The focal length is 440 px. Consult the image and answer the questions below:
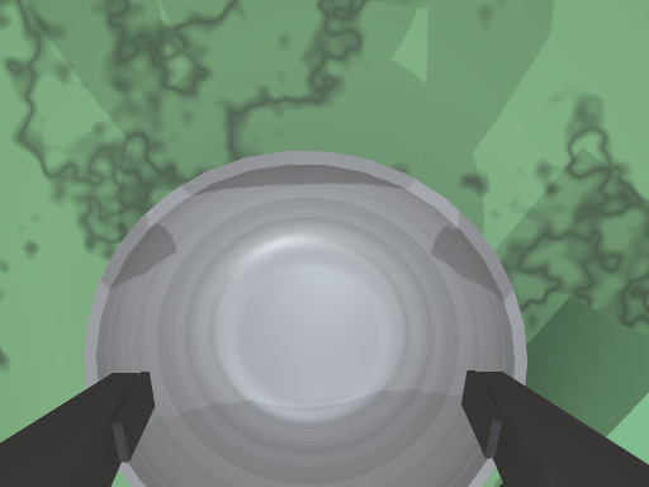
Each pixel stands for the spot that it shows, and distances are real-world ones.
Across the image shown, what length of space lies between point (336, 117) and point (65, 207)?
0.086m

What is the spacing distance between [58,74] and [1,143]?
2.7cm

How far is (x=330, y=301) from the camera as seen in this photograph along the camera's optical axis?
0.132 metres

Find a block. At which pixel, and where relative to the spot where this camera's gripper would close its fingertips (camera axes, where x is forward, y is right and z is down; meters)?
(595, 373), offset (0.016, 0.070, 0.002)

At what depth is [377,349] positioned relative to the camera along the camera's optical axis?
134 mm

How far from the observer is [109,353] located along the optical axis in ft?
0.360

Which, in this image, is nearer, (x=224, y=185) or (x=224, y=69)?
(x=224, y=185)

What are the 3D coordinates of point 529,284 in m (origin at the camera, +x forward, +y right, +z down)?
(0.135, 0.063, 0.013)

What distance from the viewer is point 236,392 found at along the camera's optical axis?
0.136 m

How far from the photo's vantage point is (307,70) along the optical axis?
0.125m

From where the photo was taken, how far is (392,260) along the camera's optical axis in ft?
0.415

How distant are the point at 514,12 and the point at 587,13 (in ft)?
0.067

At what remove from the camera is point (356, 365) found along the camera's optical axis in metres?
0.135

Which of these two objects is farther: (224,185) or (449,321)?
(449,321)

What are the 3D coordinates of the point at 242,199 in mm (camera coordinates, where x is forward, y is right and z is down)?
(113, -21, -11)

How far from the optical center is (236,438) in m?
0.132

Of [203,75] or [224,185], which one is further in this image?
[203,75]

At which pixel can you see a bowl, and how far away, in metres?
(306, 329), 0.133 metres

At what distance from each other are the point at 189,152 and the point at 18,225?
0.057 metres
